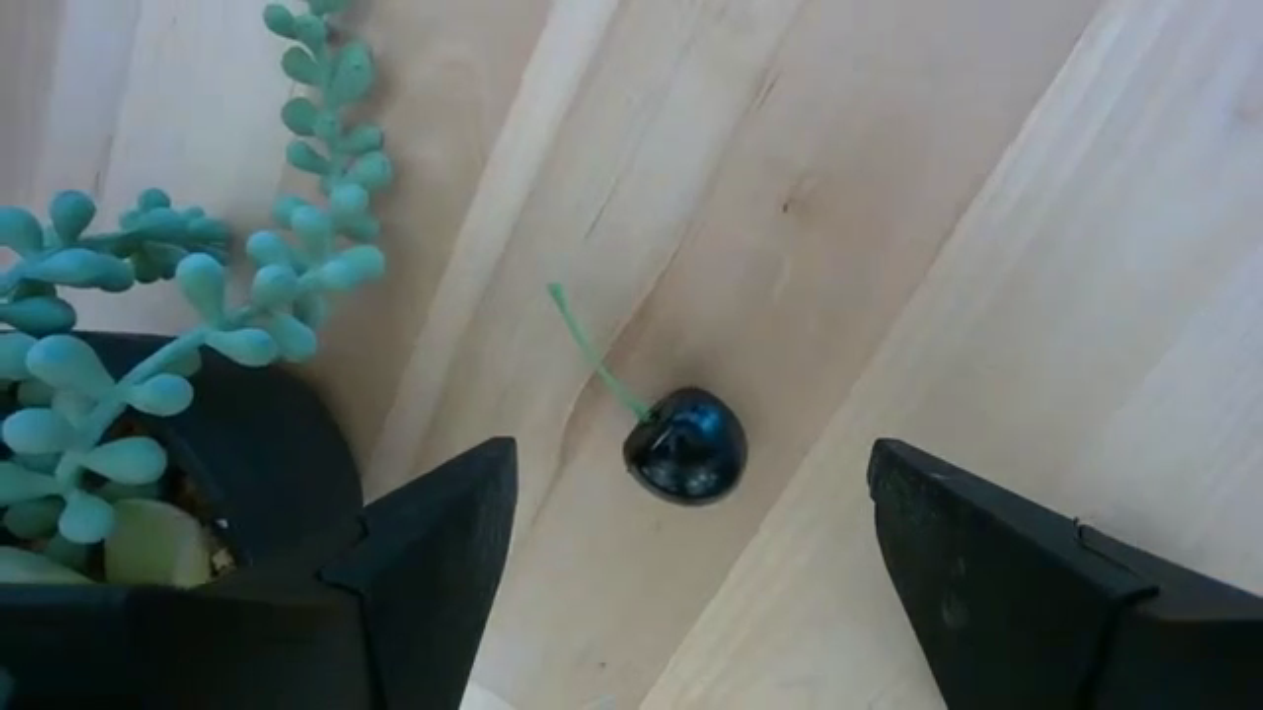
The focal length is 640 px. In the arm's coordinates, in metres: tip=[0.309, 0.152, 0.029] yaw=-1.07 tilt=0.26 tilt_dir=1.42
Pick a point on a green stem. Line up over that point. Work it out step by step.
Green stem: pixel (628, 401)
Going straight down, the gripper lands at: (707, 441)
Offset right in the picture: about -0.020 m
Offset up in the picture: about 0.004 m
Picture right, in the arm's axes = (cos(yaw), sin(yaw)) = (cos(-1.07), sin(-1.07)) = (0.480, -0.877)
Picture up, in the arm's axes = (-sin(yaw), cos(yaw)) = (0.877, 0.480)
Move = offset right * picture right + offset up * picture up = -0.020 * (0.480, -0.877) + 0.004 * (0.877, 0.480) = (-0.006, 0.019) m
Target = tip + move = (0.309, 0.152) + (-0.006, 0.019) = (0.303, 0.171) m
Length of the move = sqrt((-0.006)^2 + 0.019^2) = 0.01992 m
Lined up before the move (within 0.02 m)? 0.01992 < 0.02, so yes
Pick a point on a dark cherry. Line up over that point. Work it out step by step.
Dark cherry: pixel (685, 444)
Going straight down, the gripper lands at: (707, 441)
Offset right in the picture: about -0.004 m
Offset up in the picture: about -0.001 m
Picture right, in the arm's axes = (cos(yaw), sin(yaw)) = (cos(-1.07), sin(-1.07)) = (0.480, -0.877)
Picture up, in the arm's axes = (-sin(yaw), cos(yaw)) = (0.877, 0.480)
Move = offset right * picture right + offset up * picture up = -0.004 * (0.480, -0.877) + (-0.001) * (0.877, 0.480) = (-0.003, 0.003) m
Target = tip + move = (0.309, 0.152) + (-0.003, 0.003) = (0.306, 0.155) m
Length of the move = sqrt((-0.003)^2 + 0.003^2) = 0.004 m
Lined up before the move (within 0.02 m)? 0.004 < 0.02, so yes
